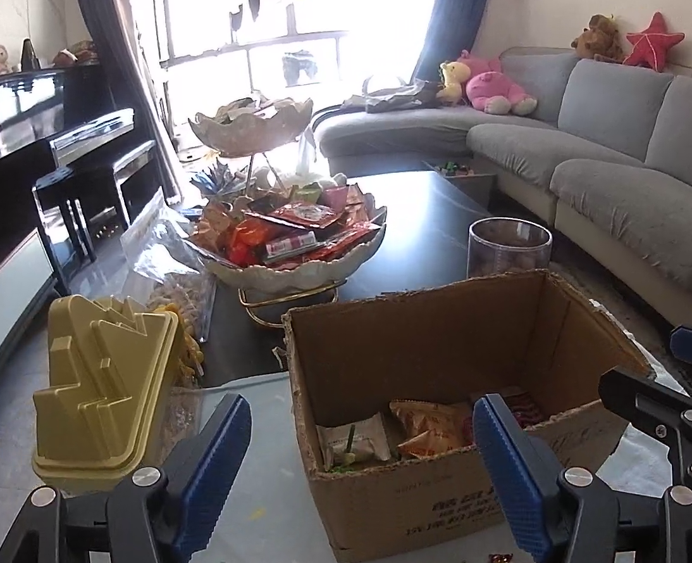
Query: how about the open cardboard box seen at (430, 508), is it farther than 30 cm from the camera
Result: No.
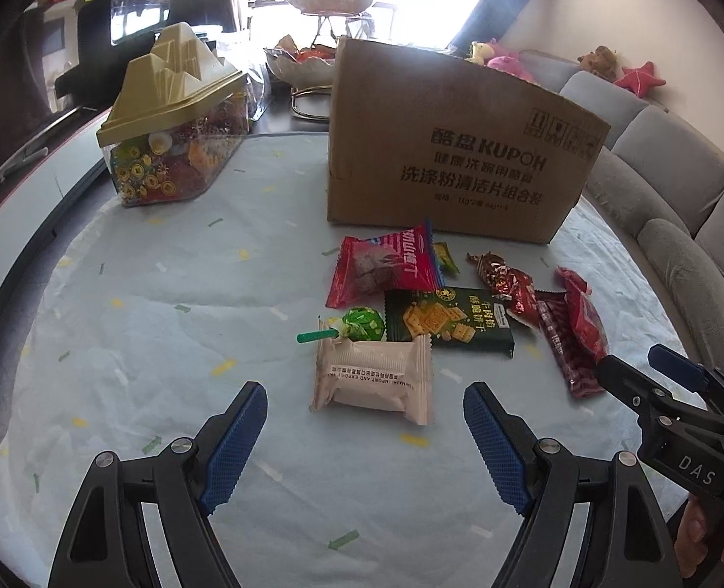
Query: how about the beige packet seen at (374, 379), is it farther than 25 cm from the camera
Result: No.
